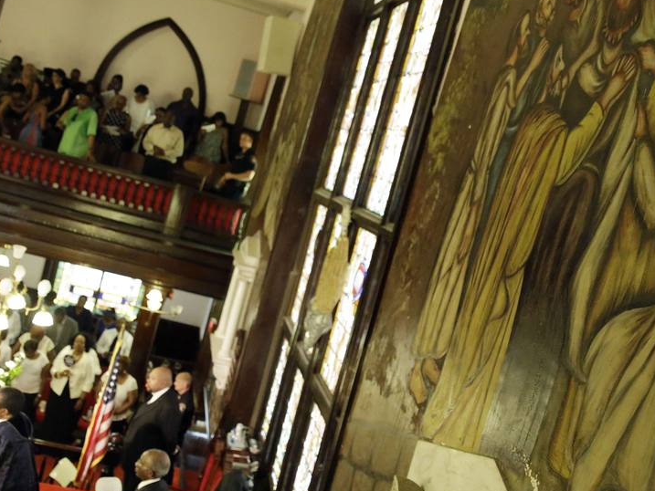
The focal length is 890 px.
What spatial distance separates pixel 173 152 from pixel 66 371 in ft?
15.8

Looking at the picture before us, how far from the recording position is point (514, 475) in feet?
9.73

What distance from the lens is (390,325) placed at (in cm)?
511

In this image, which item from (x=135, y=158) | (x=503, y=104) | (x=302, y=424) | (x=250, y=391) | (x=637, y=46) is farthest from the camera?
(x=135, y=158)

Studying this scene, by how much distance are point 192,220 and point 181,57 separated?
14.9 feet

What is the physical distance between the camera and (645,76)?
2.82 metres

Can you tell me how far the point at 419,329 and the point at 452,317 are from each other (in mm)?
515

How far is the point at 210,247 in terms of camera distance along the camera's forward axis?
12890 mm

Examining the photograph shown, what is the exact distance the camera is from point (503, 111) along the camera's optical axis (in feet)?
13.5

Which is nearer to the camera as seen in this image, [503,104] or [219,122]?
[503,104]

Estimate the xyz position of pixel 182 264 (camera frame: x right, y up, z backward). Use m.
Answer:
(-2.09, -0.27, -12.85)

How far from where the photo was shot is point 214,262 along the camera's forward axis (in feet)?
42.2

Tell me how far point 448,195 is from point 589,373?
2132 millimetres

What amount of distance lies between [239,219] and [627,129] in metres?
10.4

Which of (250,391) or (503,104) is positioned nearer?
(503,104)

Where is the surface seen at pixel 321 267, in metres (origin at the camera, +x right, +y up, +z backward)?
(-0.06, -0.20, -8.09)

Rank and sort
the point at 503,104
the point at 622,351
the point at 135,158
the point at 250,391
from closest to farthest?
1. the point at 622,351
2. the point at 503,104
3. the point at 250,391
4. the point at 135,158

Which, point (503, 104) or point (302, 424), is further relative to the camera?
point (302, 424)

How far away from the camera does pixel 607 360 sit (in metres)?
2.54

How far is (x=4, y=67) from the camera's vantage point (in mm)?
15160

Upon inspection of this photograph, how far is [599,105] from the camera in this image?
10.2 ft

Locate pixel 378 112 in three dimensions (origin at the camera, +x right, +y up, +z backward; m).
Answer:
(0.44, 1.13, -7.51)

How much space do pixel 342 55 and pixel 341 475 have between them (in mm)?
5588
